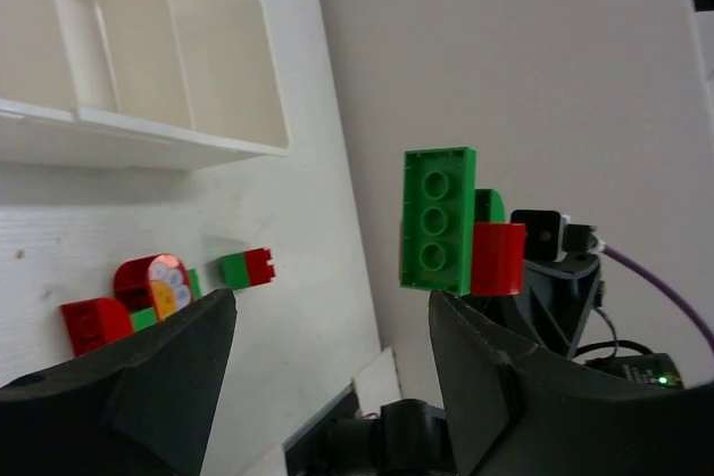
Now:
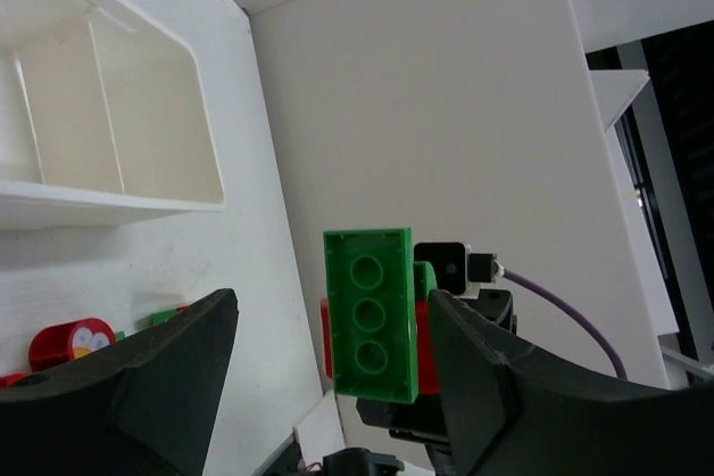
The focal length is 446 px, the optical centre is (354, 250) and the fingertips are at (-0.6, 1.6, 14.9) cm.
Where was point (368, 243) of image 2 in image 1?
[438, 160]
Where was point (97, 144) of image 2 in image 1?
[169, 83]
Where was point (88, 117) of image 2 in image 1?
[161, 57]
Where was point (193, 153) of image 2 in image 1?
[260, 96]
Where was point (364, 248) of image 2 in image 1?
[435, 164]
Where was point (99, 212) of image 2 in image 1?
[173, 150]
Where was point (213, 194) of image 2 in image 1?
[278, 137]
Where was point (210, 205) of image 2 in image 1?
[276, 149]
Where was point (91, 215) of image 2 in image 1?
[166, 154]
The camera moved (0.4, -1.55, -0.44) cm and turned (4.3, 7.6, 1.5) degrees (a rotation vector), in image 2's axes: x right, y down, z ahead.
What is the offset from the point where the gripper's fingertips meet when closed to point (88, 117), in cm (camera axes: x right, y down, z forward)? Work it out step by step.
In image 1: (161, 57)
Lens distortion: small
With the camera's turn undone = (161, 57) rotated by (-4.3, -7.6, -1.5) degrees = (88, 90)
Shift in y = 90 - 117 = -27 px
Pixels from centre = 90 - 250 = -160 px
Depth = (focal length · move down - pixels from centre · move ahead) / shift = (446 · (-1.55) - (-160) · (-0.44)) / (-27) = (-691.3 - 70.4) / (-27) = -761.7 / (-27) = 28.2 cm
Right of the camera ≈ -17.1 cm
Down from the camera ≈ -8.5 cm
From the fingertips = (right, down, depth) - fingertips = (-17.1, -8.5, 28.2) - (-0.6, 1.6, 14.9) = (-16.5, -10.1, 13.3) cm
If I closed now, would that point be between the fingertips? no
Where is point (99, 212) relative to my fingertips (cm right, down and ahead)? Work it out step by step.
In image 1: (173, 150)
Lens distortion: small
With the camera's turn undone = (173, 150) rotated by (-4.3, -7.6, -1.5) degrees = (101, 185)
Shift in y = 185 - 212 = -27 px
Pixels from centre = 185 - 250 = -65 px
Depth = (focal length · move down - pixels from centre · move ahead) / shift = (446 · (-1.55) - (-65) · (-0.44)) / (-27) = (-691.3 - 28.6) / (-27) = -719.9 / (-27) = 26.7 cm
Right of the camera ≈ -15.5 cm
Down from the camera ≈ -2.3 cm
From the fingertips = (right, down, depth) - fingertips = (-15.5, -2.3, 26.7) - (-0.6, 1.6, 14.9) = (-14.9, -3.9, 11.8) cm
If I closed now, would that point be between the fingertips? no
